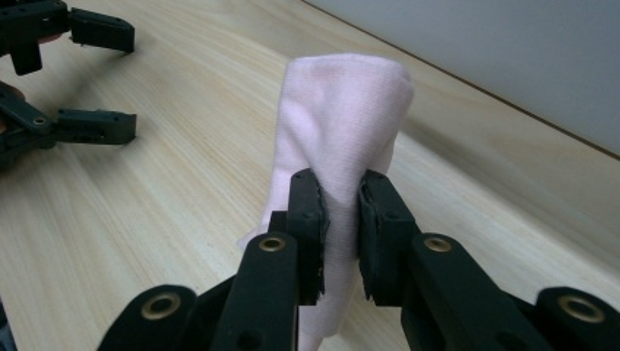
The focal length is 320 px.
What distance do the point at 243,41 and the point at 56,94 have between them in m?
0.170

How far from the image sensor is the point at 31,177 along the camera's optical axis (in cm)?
22.7

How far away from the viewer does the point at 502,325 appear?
0.048 metres

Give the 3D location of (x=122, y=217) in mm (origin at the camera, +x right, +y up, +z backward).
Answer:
(-112, -25, -190)

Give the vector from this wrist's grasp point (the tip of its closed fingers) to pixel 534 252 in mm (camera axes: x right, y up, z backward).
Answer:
(81, -24, -14)

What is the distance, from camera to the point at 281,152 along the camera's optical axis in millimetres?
110

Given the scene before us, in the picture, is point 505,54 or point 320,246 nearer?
point 320,246

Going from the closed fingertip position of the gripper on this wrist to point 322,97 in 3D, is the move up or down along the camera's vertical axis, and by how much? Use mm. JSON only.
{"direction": "up", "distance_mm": 29}

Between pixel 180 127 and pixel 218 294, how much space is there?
164mm

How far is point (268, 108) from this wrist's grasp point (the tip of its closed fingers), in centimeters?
9.8

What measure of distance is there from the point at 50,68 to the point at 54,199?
0.143 metres

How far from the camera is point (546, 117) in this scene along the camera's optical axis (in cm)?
14.0

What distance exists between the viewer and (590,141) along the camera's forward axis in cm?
13.3

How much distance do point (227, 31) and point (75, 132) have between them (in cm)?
12.1

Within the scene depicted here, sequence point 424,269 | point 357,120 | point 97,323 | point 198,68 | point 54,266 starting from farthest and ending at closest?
point 198,68 → point 54,266 → point 97,323 → point 357,120 → point 424,269

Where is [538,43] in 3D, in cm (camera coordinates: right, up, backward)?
(8.3, 4.8, -11.5)

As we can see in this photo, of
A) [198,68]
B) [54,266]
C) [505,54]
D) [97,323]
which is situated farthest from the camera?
[198,68]

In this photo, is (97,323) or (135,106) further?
(135,106)

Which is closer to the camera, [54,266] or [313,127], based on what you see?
[313,127]

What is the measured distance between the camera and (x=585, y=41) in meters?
0.102

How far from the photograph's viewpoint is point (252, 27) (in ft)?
0.741

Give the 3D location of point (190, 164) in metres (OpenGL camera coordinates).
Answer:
(-0.072, 0.006, -0.192)

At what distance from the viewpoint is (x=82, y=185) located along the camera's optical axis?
210 millimetres

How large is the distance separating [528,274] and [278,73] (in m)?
0.167

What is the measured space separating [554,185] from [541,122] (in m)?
0.031

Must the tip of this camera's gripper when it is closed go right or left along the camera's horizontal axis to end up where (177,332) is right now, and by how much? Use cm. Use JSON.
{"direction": "left", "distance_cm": 3.0}

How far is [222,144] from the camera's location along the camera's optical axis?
0.626 ft
